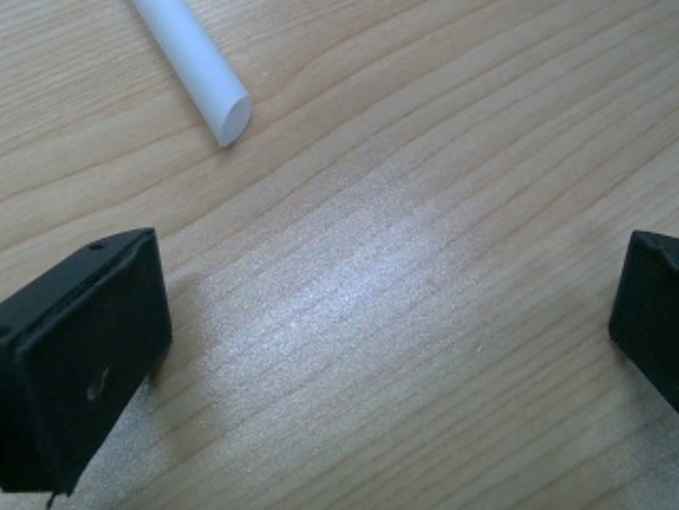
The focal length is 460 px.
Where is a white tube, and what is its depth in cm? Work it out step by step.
Position in the image: (198, 69)
Opposite edges: (176, 75), (217, 50)
Span in pixels = √((217 - 176)² + (75 - 50)²) = 48 px
Physical span ≈ 1.2 cm
Distance = focal length × physical span / span in pixels = 460 × 1.2 / 48 = 11.5 cm
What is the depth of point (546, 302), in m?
0.101
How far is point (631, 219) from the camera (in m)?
0.109
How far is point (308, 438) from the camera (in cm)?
9.0
